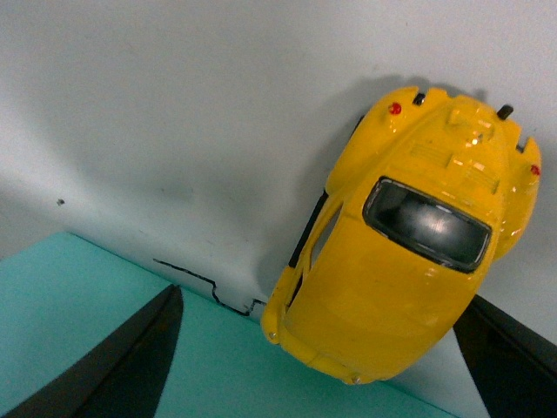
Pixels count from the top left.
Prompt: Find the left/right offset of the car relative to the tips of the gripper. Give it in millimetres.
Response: right by 19 millimetres

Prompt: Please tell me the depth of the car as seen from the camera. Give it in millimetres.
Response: 73 millimetres

